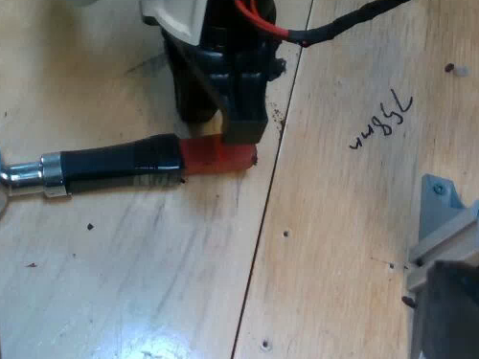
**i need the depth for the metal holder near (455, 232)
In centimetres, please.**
32.6 cm

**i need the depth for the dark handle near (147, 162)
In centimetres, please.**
34.5 cm

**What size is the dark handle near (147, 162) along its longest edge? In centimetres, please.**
7.0 cm

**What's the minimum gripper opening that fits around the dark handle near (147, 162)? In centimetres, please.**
2.5 cm

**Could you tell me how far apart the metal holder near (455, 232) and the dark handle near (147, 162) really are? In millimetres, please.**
179 mm

